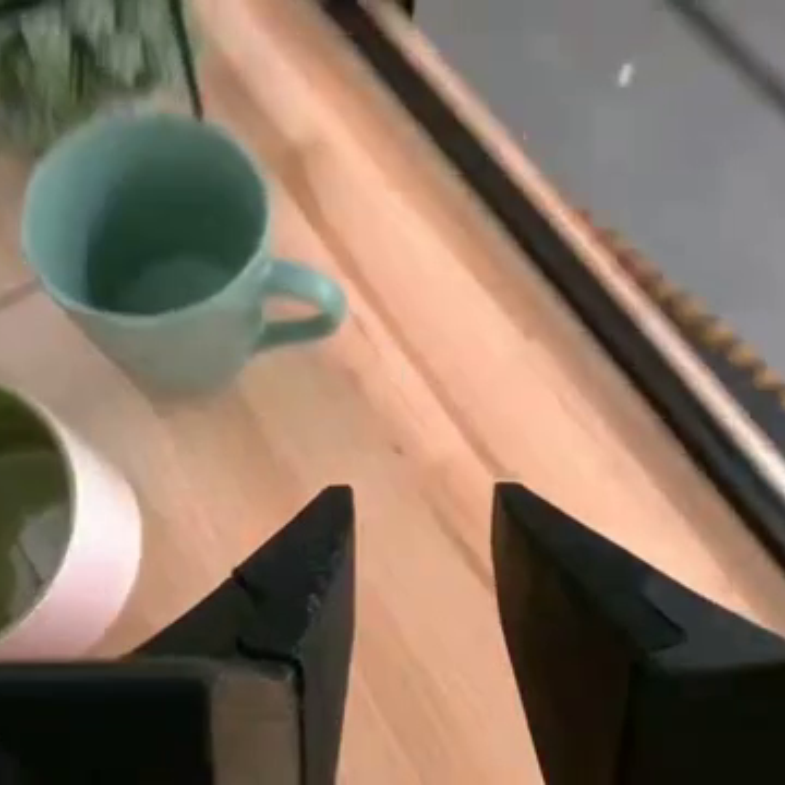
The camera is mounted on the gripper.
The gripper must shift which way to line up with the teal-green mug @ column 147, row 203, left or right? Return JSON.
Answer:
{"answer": "left"}
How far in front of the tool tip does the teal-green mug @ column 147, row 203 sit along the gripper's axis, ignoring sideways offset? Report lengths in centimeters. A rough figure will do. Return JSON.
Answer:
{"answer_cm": 21}
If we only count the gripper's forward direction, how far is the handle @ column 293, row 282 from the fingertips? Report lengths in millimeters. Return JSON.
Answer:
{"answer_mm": 162}
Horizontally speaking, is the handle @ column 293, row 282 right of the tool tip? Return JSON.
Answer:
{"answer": false}
